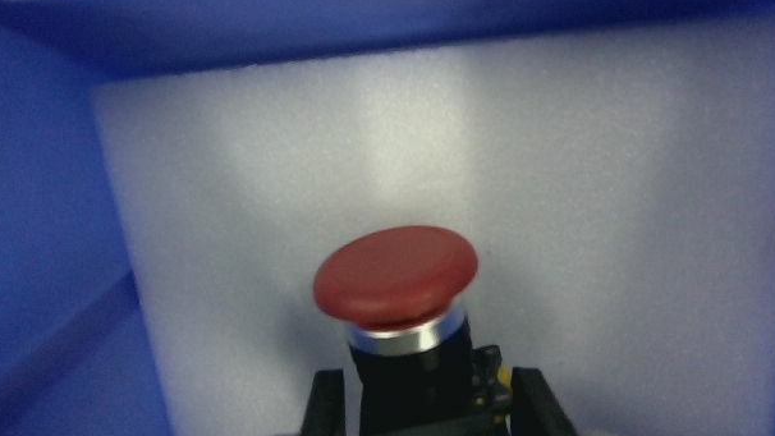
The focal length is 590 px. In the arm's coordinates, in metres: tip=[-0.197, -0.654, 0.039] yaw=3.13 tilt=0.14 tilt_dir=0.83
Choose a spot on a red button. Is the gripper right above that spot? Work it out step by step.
Red button: at (395, 279)
Where the gripper would land: (426, 404)
Gap right in the image ≈ -0.006 m
Gap up in the image ≈ 0.044 m
Image right, in the arm's axes = (cos(yaw), sin(yaw)) = (cos(3.13), sin(3.13)) = (-1.000, 0.012)
Image up, in the arm's axes = (-sin(yaw), cos(yaw)) = (-0.012, -1.000)
Move = gap right × image right + gap up × image up = -0.006 × (-1.000, 0.012) + 0.044 × (-0.012, -1.000) = (0.005, -0.044) m
Goal = tip + move = (-0.197, -0.654) + (0.005, -0.044) = (-0.192, -0.698) m
Length of the move = √(0.005² + (-0.044)²) = 0.044 m
Lined up (within 0.02 m)? 0.044 ≥ 0.02, so no
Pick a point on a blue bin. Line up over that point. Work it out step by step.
Blue bin: at (68, 417)
Where the gripper would land: (426, 404)
Gap right in the image ≈ -0.081 m
Gap up in the image ≈ 0.012 m (as if seen from straight overhead; perspective puts the point's pixel below the landing spot)
Image right, in the arm's axes = (cos(yaw), sin(yaw)) = (cos(3.13), sin(3.13)) = (-1.000, 0.012)
Image up, in the arm's axes = (-sin(yaw), cos(yaw)) = (-0.012, -1.000)
Move = gap right × image right + gap up × image up = -0.081 × (-1.000, 0.012) + 0.012 × (-0.012, -1.000) = (0.081, -0.013) m
Goal = tip + move = (-0.197, -0.654) + (0.081, -0.013) = (-0.116, -0.667) m
Length of the move = √(0.081² + (-0.013)²) = 0.082 m
Lined up before the move (within 0.02 m)? 0.082 ≥ 0.02, so no
